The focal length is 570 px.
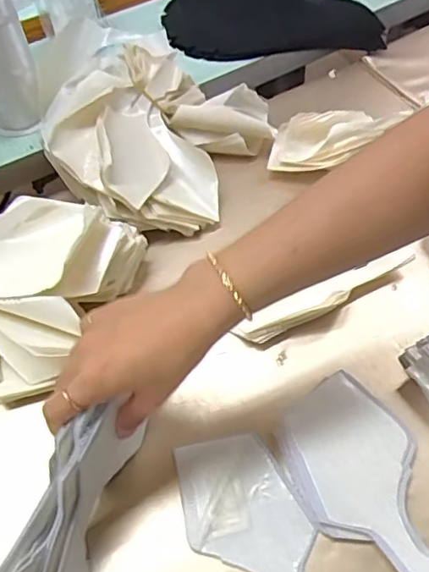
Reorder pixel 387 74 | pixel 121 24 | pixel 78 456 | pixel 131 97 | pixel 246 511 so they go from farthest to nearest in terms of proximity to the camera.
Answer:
pixel 121 24 → pixel 387 74 → pixel 131 97 → pixel 246 511 → pixel 78 456

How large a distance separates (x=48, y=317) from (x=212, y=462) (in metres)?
0.181

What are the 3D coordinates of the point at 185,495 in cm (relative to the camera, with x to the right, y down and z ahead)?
(-2.2, 16.2, 44.0)

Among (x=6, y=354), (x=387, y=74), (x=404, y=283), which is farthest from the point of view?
(x=387, y=74)

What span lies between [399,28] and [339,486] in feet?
2.009

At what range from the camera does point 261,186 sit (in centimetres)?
61.7

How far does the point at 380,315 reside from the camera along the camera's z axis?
1.738ft

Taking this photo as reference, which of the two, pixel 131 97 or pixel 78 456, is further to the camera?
pixel 131 97

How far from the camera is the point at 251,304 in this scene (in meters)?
0.357

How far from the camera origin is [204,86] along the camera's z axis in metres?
0.673

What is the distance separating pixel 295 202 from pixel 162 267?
225 mm

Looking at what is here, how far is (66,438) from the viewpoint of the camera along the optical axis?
1.234ft

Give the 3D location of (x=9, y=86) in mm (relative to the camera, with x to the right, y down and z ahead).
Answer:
(-211, -206, 590)

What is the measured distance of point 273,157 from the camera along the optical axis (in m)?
0.612

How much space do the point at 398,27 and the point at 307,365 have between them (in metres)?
0.512

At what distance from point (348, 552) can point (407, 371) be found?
0.509 feet

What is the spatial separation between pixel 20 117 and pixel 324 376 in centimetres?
42.6

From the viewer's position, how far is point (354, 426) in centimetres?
45.3

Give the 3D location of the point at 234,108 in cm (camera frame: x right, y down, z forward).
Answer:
(2.2, -19.4, 62.4)

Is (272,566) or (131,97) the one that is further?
(131,97)

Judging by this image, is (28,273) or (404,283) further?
(404,283)

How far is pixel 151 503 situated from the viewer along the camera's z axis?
440 millimetres

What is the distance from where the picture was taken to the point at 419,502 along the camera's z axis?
42.9cm
